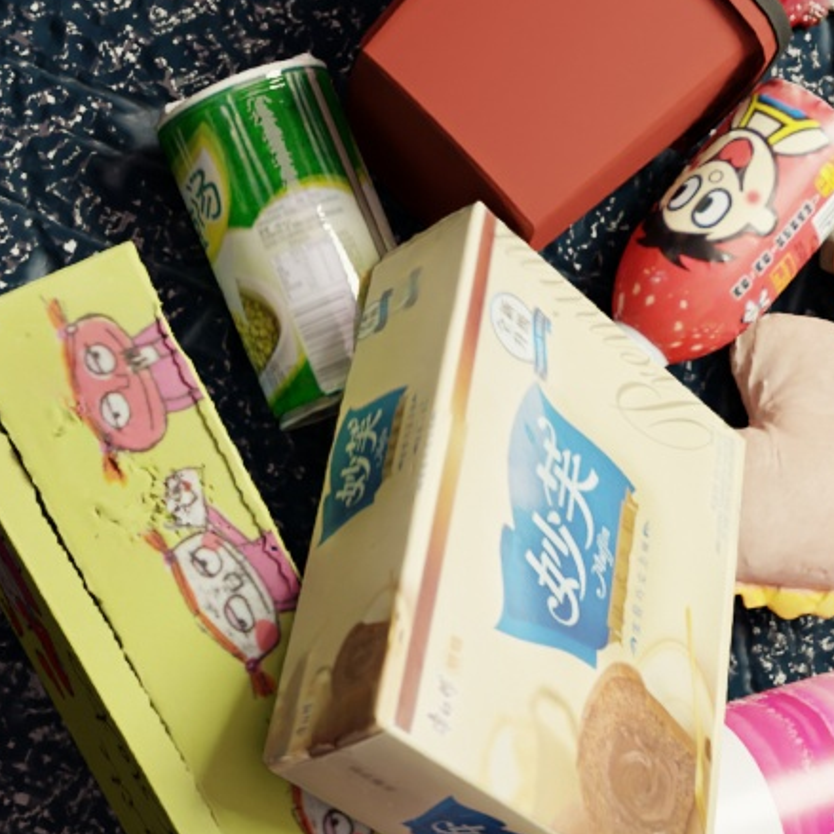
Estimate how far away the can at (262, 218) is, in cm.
63.8
